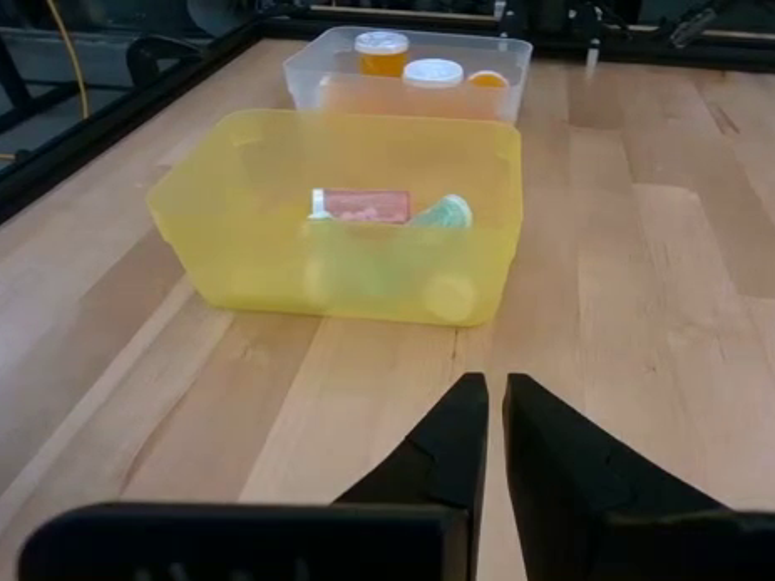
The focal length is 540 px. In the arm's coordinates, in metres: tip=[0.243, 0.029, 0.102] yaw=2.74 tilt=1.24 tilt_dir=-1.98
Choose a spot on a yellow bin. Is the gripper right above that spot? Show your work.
Yellow bin: pixel (338, 235)
Going straight down, the gripper lands: below the image
Gap right in the image ~ -0.061 m
Gap up in the image ~ 0.151 m
Image right, in the arm's axes = (cos(yaw), sin(yaw)) = (cos(2.74), sin(2.74)) = (-0.920, 0.391)
Image up, in the arm's axes = (-sin(yaw), cos(yaw)) = (-0.391, -0.920)
Move = gap right * image right + gap up * image up = -0.061 * (-0.920, 0.391) + 0.151 * (-0.391, -0.920) = (-0.003, -0.163) m
Target = tip + move = (0.243, 0.029) + (-0.003, -0.163) = (0.240, -0.134) m
Distance to move = sqrt((-0.003)**2 + (-0.163)**2) = 0.163 m
Lined up (within 0.02 m)? 0.163 >= 0.02, so no
